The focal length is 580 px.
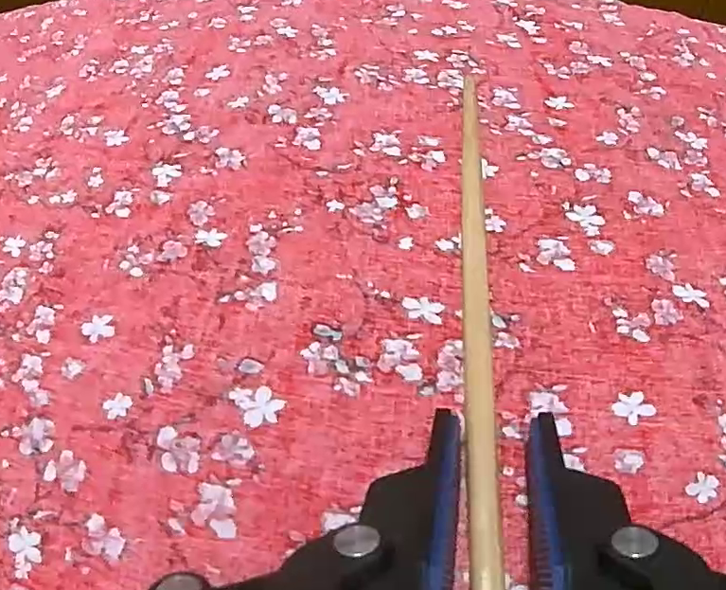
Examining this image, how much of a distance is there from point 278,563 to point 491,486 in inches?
1.92

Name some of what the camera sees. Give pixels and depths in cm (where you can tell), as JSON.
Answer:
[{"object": "wooden chopstick", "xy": [472, 242]}, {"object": "red flowered tablecloth", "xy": [117, 242], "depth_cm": 17.7}]

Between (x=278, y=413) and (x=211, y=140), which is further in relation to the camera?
(x=211, y=140)

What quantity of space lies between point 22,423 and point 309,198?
0.112m

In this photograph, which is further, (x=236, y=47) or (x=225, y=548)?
(x=236, y=47)

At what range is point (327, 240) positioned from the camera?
172 millimetres

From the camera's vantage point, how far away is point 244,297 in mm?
160

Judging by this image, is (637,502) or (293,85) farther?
(293,85)

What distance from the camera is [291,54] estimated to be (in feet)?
0.802

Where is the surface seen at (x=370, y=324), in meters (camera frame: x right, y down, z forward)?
(0.002, 0.008, 0.152)

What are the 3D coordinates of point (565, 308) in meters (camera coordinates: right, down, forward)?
(0.055, 0.004, 0.151)

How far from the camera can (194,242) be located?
17.5cm

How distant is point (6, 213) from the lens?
0.631 ft

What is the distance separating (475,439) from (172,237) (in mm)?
114

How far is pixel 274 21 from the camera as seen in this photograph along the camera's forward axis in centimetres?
26.6

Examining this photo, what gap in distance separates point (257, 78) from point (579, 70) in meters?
0.140

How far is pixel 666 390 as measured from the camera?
0.434ft

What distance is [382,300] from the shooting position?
15.7 cm
